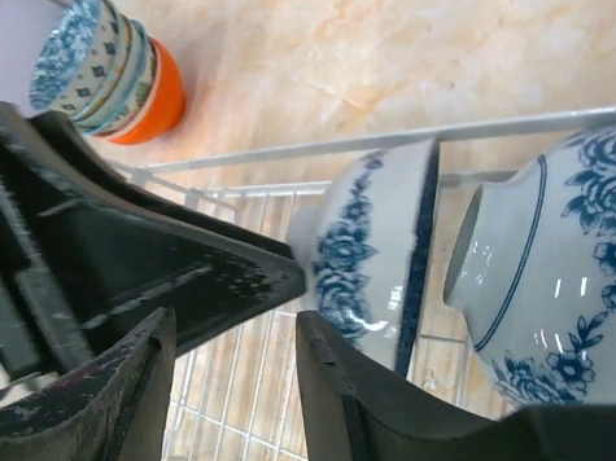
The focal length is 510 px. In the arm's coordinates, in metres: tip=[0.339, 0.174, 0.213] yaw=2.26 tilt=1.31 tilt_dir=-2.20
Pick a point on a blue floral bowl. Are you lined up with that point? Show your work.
Blue floral bowl: pixel (555, 272)
Going straight down, the gripper lands at: (481, 370)
Offset right in the image ~ 0.073 m
Offset up in the image ~ 0.011 m
Image right, in the arm's axes = (cos(yaw), sin(yaw)) = (cos(2.26), sin(2.26)) = (-0.636, 0.772)
Image up, in the arm's axes = (-sin(yaw), cos(yaw)) = (-0.772, -0.636)
Move = offset right * image right + offset up * image up = 0.073 * (-0.636, 0.772) + 0.011 * (-0.772, -0.636) = (-0.055, 0.049) m
Goal = tip + move = (0.339, 0.174) + (-0.055, 0.049) = (0.284, 0.223) m
Distance to move = sqrt((-0.055)**2 + 0.049**2) = 0.074 m
Lined up (within 0.02 m)? 0.074 >= 0.02, so no
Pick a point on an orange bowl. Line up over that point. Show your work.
Orange bowl: pixel (164, 110)
Going straight down, the gripper lands at: (481, 370)
Offset right in the image ~ -0.248 m
Offset up in the image ~ 0.264 m
Image right, in the arm's axes = (cos(yaw), sin(yaw)) = (cos(2.26), sin(2.26)) = (-0.636, 0.772)
Image up, in the arm's axes = (-sin(yaw), cos(yaw)) = (-0.772, -0.636)
Move = offset right * image right + offset up * image up = -0.248 * (-0.636, 0.772) + 0.264 * (-0.772, -0.636) = (-0.046, -0.359) m
Goal = tip + move = (0.339, 0.174) + (-0.046, -0.359) = (0.293, -0.185) m
Distance to move = sqrt((-0.046)**2 + (-0.359)**2) = 0.362 m
Lined up before the move (within 0.02 m)? 0.362 >= 0.02, so no
